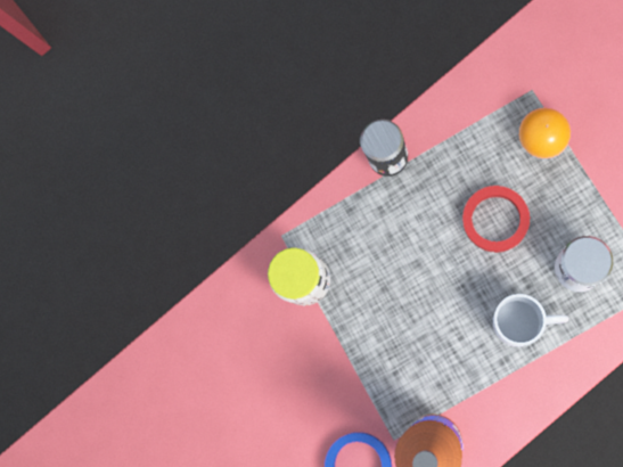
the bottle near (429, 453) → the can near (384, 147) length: 48 centimetres.
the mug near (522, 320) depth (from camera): 138 centimetres.
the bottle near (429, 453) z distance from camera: 108 centimetres.
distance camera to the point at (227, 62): 236 centimetres.
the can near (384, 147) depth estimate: 134 centimetres.
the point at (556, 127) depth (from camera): 135 centimetres.
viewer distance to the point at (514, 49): 146 centimetres.
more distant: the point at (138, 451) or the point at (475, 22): The point at (475, 22).
